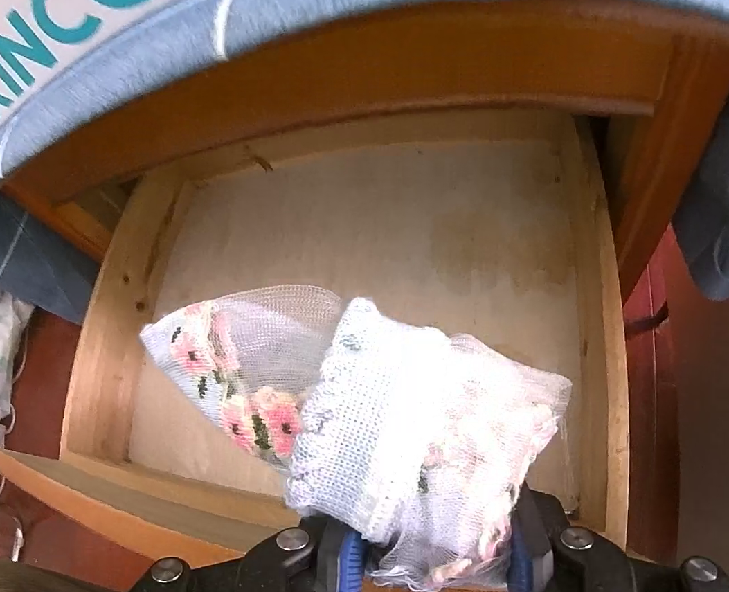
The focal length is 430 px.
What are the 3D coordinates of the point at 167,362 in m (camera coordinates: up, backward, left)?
(-0.018, -0.118, 0.060)

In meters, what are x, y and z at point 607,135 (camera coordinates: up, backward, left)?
(0.107, -0.224, -0.148)

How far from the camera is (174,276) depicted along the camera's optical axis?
355 millimetres

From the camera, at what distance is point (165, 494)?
21.1cm

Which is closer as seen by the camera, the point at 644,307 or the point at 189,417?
the point at 189,417

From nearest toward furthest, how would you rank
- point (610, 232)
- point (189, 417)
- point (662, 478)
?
point (610, 232)
point (189, 417)
point (662, 478)

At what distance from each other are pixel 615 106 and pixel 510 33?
58 millimetres

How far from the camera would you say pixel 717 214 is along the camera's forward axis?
0.149m

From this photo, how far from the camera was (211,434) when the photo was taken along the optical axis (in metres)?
0.283

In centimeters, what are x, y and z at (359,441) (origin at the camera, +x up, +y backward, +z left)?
(-3.0, -8.6, 0.2)

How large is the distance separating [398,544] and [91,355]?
29.9cm

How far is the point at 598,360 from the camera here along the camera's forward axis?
188mm

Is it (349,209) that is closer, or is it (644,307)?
(349,209)

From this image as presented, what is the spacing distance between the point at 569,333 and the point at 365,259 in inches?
5.83

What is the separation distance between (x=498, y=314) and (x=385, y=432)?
191 millimetres

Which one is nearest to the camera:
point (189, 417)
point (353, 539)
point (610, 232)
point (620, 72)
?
point (353, 539)

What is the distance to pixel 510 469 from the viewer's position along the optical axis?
8.4 cm

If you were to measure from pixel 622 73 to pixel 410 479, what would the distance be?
0.534 ft

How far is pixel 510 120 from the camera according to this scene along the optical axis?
293 millimetres

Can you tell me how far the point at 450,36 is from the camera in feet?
0.437

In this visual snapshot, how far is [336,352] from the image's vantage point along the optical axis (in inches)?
3.83

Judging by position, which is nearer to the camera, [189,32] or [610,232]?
[189,32]
